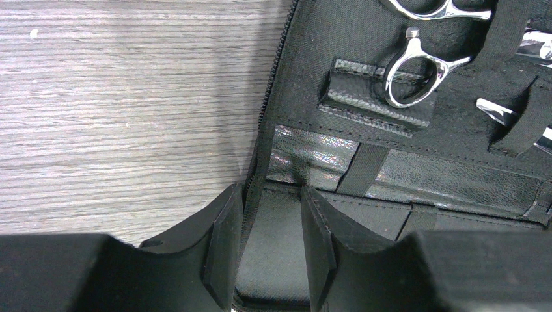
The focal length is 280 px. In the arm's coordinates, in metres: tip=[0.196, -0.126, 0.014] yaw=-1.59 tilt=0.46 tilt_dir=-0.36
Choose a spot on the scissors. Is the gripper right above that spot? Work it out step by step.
Scissors: pixel (535, 48)
Spot straight below the gripper: (269, 191)
Error right in the image ≈ 0.119 m
Error up in the image ≈ 0.071 m
Image right, in the arm's axes = (cos(yaw), sin(yaw)) = (cos(-1.59), sin(-1.59)) = (-0.019, -1.000)
Image up, in the arm's axes = (-sin(yaw), cos(yaw)) = (1.000, -0.019)
Move = error right × image right + error up × image up = 0.119 × (-0.019, -1.000) + 0.071 × (1.000, -0.019) = (0.069, -0.120) m
Target = tip + move = (0.196, -0.126) + (0.069, -0.120) = (0.265, -0.246) m
Length of the move = √(0.069² + (-0.120)²) = 0.138 m
Lined up (within 0.02 m)? 0.138 ≥ 0.02, so no
